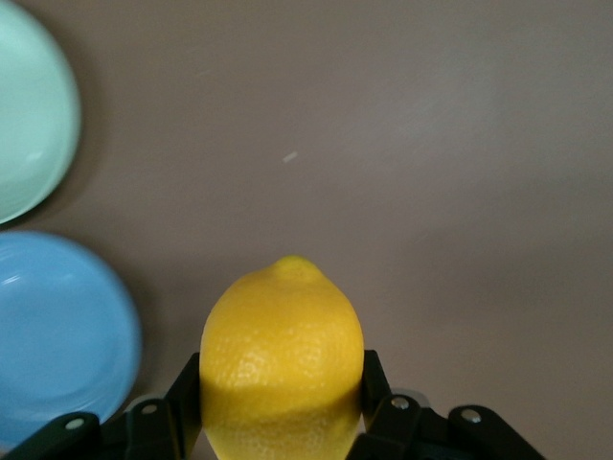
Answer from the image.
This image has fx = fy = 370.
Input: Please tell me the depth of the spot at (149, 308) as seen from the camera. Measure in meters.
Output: 0.352 meters
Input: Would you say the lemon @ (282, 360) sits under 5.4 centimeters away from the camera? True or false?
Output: false
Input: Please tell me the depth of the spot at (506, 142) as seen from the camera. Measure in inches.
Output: 13.6 inches
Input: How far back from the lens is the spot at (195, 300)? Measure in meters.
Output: 0.353 meters
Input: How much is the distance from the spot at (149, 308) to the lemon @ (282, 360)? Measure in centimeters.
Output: 27.9 centimeters
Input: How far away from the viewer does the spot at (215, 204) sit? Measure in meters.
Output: 0.346 meters
